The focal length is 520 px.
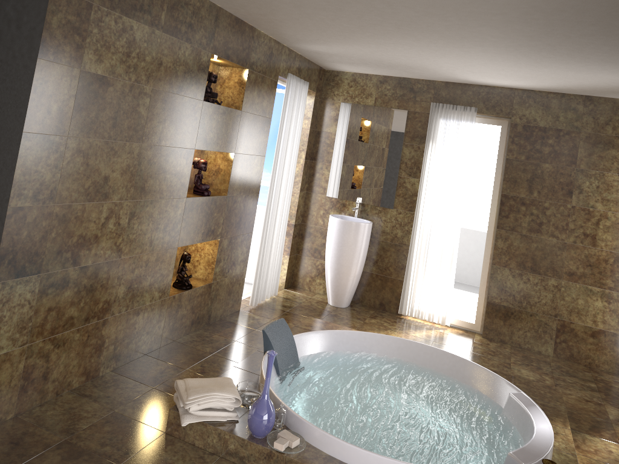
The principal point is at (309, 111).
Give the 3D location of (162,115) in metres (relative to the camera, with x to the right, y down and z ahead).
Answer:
(-0.96, 0.02, 3.42)

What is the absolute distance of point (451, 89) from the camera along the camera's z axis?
18.2 feet

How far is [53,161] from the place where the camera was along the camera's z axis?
266 centimetres

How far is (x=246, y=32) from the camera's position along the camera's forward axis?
429 cm

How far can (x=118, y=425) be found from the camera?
106 inches

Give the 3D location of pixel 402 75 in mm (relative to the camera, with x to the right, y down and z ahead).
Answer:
(1005, -391, 5656)

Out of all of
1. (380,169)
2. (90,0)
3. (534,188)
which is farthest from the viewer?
(380,169)

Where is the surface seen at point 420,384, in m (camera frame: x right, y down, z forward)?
(0.76, 1.88, 3.60)

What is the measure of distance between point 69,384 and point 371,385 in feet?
6.10

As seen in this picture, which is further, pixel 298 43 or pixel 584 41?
pixel 298 43

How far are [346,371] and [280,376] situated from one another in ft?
1.70

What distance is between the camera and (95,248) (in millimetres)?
3007

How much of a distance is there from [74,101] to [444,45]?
2604mm

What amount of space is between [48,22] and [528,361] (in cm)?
468

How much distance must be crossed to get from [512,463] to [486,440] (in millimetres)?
405

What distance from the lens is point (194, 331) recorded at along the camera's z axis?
162 inches

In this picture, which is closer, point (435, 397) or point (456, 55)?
point (435, 397)

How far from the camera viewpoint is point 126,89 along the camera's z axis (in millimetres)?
3077

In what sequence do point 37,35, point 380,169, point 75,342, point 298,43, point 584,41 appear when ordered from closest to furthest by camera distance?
1. point 37,35
2. point 75,342
3. point 584,41
4. point 298,43
5. point 380,169

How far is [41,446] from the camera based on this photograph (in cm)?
243

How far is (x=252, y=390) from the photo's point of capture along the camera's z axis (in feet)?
9.81

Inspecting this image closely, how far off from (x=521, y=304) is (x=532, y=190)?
3.62 feet

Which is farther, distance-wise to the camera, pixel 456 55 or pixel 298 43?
pixel 298 43
